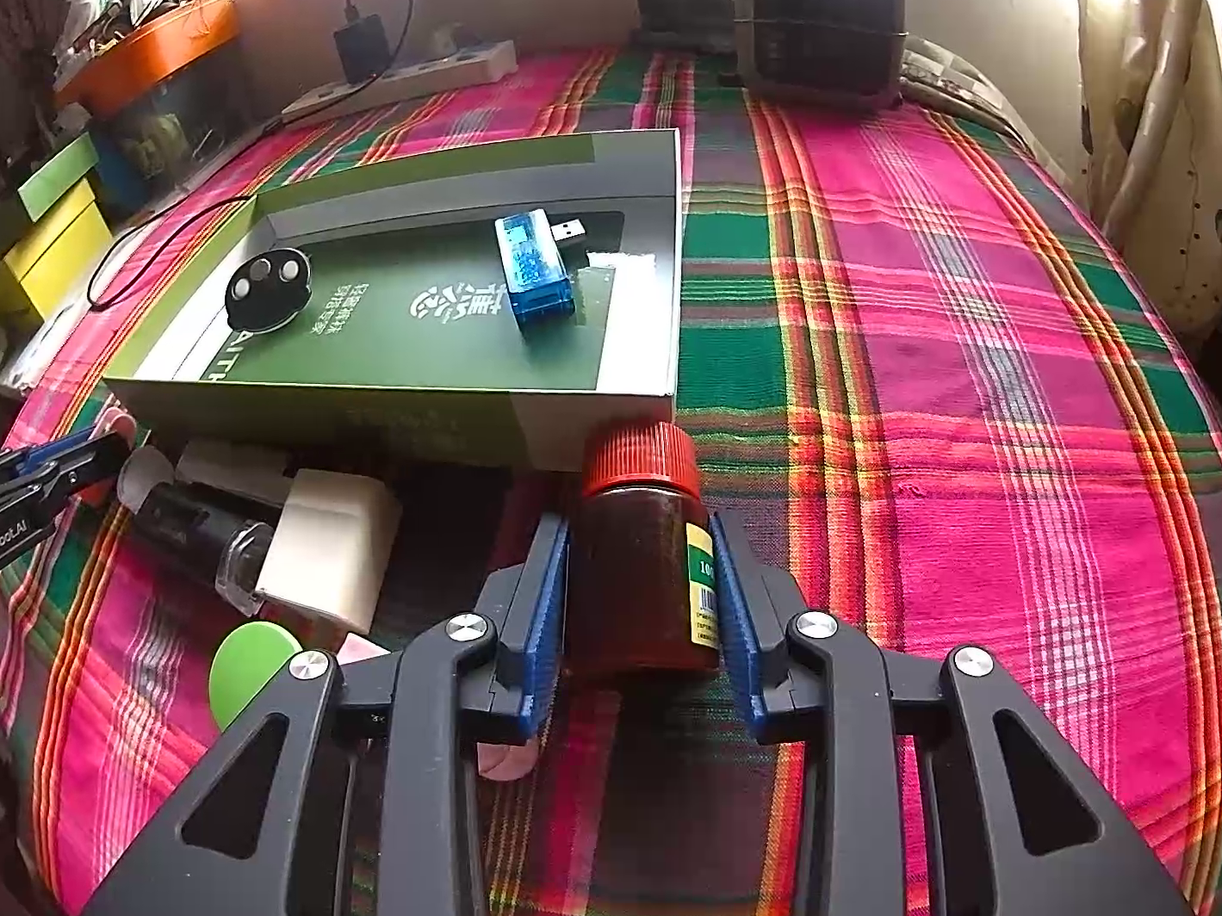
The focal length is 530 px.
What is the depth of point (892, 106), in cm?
33.1
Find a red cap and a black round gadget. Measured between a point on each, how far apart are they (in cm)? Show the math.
Red cap: pixel (635, 450), depth ~ 11.6 cm
Black round gadget: pixel (271, 287), depth ~ 19.3 cm
Offset in the image plane ~ 17.2 cm
Depth offset = 19.3 - 11.6 = 7.7 cm
Total distance = sqrt(offset in the image plane**2 + depth offset**2) = sqrt(17.2**2 + 7.7**2) = 18.8 cm
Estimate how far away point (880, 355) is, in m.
0.17
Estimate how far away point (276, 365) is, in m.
0.18
